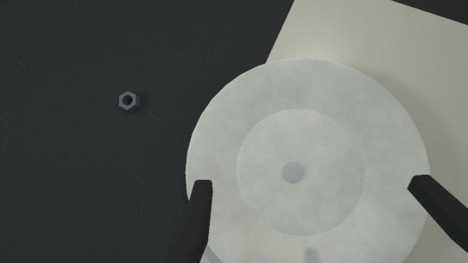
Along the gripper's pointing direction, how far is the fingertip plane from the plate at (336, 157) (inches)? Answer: Around 4.0 in to go.
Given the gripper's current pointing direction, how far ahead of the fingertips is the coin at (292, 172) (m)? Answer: 0.093 m from the fingertips.
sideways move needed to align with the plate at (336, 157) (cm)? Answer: 6.4 cm right to line up with the plate at (336, 157).
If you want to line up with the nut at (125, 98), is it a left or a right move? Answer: Pretty sure it's left.
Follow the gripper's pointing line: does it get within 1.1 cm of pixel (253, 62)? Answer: no
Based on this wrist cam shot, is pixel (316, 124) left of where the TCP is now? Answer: no
